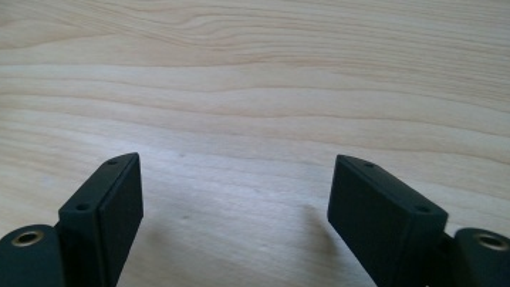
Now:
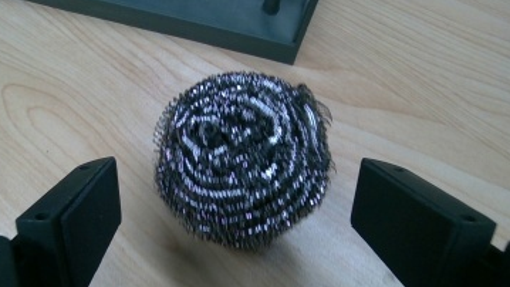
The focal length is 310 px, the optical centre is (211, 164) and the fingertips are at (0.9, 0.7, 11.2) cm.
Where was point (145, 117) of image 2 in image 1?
out of view
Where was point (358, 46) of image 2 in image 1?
out of view
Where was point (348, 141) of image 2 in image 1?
[16, 78]
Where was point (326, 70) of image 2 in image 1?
[0, 26]
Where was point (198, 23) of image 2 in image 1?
out of view
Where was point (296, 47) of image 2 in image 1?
out of view
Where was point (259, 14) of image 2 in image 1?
out of view
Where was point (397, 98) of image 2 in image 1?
[69, 27]
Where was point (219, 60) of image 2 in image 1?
out of view
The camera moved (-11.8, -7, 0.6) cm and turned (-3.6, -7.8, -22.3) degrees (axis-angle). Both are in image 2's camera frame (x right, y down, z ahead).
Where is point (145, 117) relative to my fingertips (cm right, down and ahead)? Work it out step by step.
Same point in image 1: out of view, so can't triangulate
Depth by eye ~ 15.5 cm
Right of the camera = (x - centre x) * depth / focal length = (145 - 211) * 15.5 / 310 = -3.3 cm
Down from the camera = (y - centre y) * depth / focal length = (117 - 164) * 15.5 / 310 = -2.4 cm
Offset = (right, down, depth) - fingertips = (-3.3, -2.4, 15.5) - (0.9, 0.7, 11.2) = (-4.2, -3.1, 4.3) cm
Between the fingers? no
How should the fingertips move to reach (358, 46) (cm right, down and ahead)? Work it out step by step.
Same point in image 1: out of view, so can't triangulate
Depth by eye ~ 17.8 cm
Right of the camera ~ 8.6 cm
Down from the camera ~ -6.9 cm
Offset = (right, down, depth) - fingertips = (8.6, -6.9, 17.8) - (0.9, 0.7, 11.2) = (7.7, -7.6, 6.6) cm
Between the fingers? no
